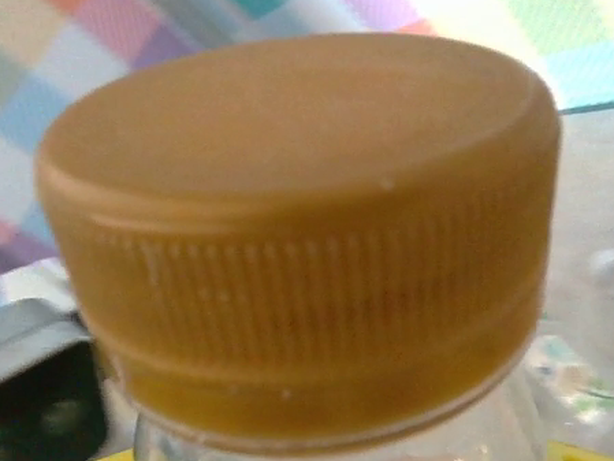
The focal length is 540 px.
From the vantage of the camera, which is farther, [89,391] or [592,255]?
[592,255]

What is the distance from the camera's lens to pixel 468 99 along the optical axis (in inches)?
2.48

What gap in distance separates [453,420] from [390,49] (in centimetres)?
5.2

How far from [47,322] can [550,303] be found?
44.9 centimetres

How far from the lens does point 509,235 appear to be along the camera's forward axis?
0.185 ft

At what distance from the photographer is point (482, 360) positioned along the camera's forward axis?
6.1 cm

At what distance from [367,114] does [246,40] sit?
798 millimetres

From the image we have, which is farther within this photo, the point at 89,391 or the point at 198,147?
the point at 89,391

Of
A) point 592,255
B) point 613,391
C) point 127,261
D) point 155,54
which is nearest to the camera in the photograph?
point 127,261

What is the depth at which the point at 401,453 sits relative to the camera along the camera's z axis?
62mm

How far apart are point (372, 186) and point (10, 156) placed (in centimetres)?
74.2

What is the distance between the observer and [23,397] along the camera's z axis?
122mm

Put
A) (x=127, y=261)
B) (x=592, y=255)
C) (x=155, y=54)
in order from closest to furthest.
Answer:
(x=127, y=261), (x=592, y=255), (x=155, y=54)

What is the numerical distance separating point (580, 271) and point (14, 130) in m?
0.665

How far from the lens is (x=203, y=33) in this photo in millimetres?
810

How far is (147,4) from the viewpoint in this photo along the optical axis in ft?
2.553

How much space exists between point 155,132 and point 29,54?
741mm

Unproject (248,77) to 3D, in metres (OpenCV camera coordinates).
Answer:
(-0.008, -0.021, 0.076)

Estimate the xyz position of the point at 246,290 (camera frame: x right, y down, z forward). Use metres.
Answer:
(-0.006, 0.006, 0.051)

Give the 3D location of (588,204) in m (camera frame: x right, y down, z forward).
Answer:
(0.273, -0.026, 0.505)

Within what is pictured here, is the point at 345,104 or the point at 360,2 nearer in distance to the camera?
the point at 345,104

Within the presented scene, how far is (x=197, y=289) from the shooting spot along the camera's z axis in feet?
0.172

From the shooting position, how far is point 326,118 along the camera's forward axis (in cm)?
6.3
